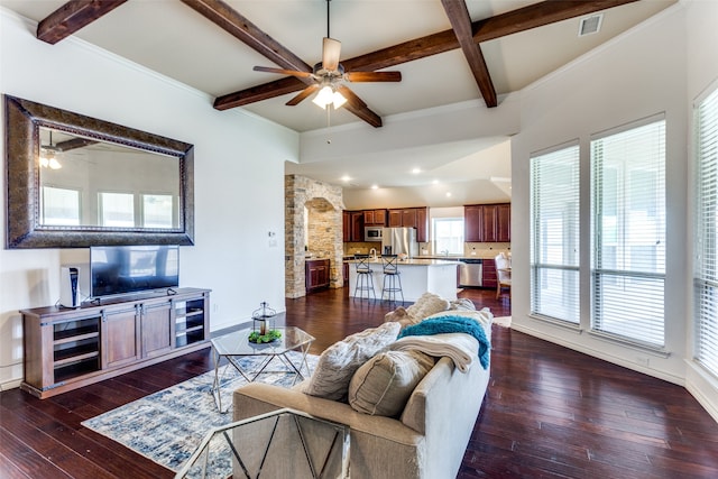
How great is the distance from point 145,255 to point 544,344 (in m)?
4.81

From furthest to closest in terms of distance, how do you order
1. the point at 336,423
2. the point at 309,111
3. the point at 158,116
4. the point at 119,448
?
the point at 309,111, the point at 158,116, the point at 119,448, the point at 336,423

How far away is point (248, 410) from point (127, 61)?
404cm

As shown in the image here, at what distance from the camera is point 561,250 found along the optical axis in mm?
4285

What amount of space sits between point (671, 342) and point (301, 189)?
662 centimetres

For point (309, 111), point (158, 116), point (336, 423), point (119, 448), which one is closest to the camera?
point (336, 423)

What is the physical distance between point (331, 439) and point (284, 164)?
5565 mm

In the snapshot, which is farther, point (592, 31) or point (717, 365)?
point (592, 31)

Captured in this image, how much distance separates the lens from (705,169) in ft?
9.14

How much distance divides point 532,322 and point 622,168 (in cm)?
221

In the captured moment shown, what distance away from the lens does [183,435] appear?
2.29m

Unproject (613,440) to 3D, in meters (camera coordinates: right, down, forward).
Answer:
(1.70, 1.34, 2.27)

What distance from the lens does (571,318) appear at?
4133 mm

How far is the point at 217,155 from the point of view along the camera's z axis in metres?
4.83

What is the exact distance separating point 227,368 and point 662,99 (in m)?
4.94

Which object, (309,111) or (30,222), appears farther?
(309,111)

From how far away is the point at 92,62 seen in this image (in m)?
3.52

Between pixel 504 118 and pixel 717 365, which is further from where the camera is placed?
pixel 504 118

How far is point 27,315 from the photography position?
9.61 ft

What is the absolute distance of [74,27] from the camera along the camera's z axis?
2.95m

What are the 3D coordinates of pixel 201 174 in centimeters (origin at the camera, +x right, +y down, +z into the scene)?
(-214, -88, 461)

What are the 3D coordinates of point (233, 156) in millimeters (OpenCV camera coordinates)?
(-1881, -1248, 5105)

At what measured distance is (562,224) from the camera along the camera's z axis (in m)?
4.27
